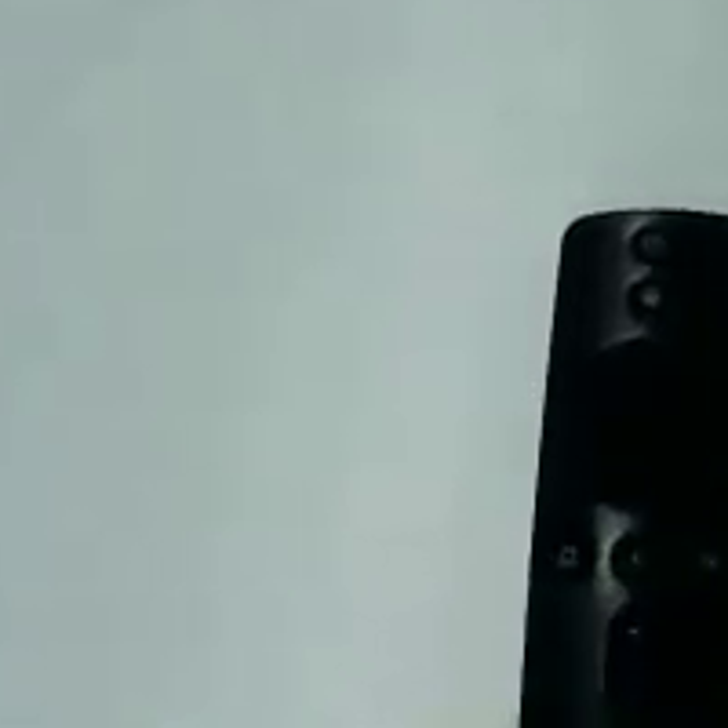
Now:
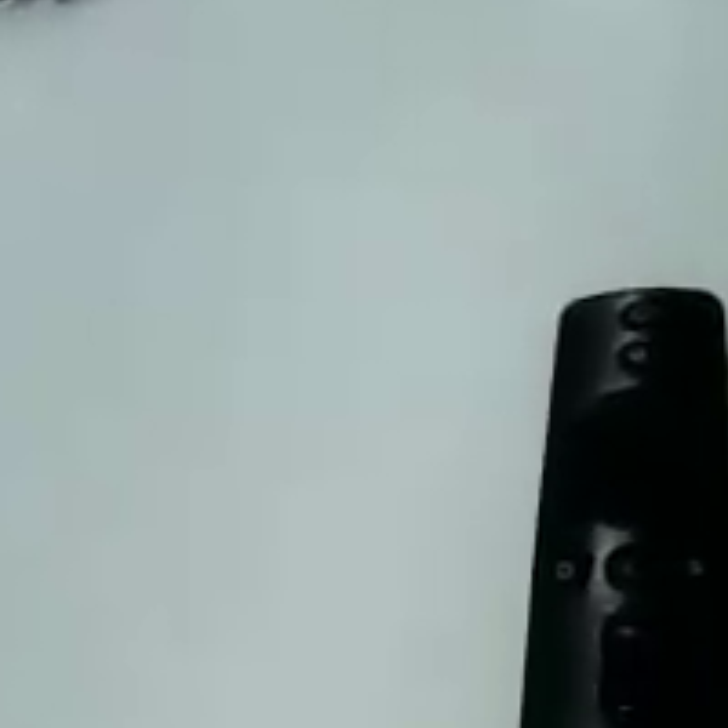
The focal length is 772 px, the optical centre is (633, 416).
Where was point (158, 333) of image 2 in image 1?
out of view
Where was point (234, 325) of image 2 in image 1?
out of view
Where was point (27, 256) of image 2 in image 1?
out of view
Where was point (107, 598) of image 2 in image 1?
out of view
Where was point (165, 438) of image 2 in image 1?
out of view
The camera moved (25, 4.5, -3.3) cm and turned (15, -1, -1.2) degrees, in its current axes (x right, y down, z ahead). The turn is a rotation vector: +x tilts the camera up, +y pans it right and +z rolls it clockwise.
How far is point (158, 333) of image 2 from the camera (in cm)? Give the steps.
Same point in image 1: out of view, so can't triangulate
Depth by eye ≈ 18.7 cm
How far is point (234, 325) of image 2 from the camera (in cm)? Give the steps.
Same point in image 1: out of view, so can't triangulate
Depth by eye ≈ 18.7 cm
